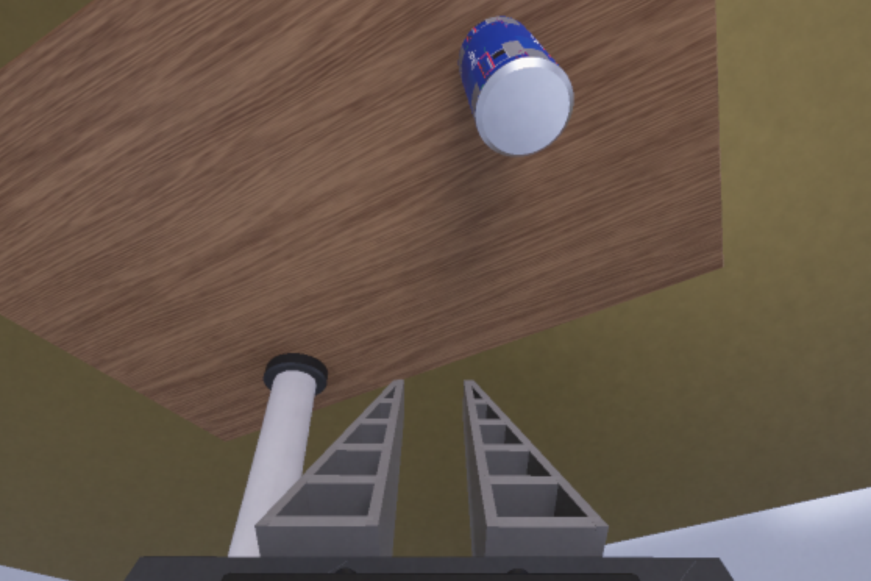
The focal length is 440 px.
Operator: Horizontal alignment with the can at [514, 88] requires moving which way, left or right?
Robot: Right.
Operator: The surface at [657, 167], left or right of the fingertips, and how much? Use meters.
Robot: Close to 0.236 meters to the right.
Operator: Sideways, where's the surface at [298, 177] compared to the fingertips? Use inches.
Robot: Should be 5.4 inches to the left.
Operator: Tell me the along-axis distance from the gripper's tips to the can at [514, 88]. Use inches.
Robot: Still 6.6 inches.
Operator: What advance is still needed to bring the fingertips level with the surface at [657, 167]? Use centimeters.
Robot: About 33.8 centimeters along the axis.
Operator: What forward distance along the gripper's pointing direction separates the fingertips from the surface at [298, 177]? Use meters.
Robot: About 0.316 meters along the axis.
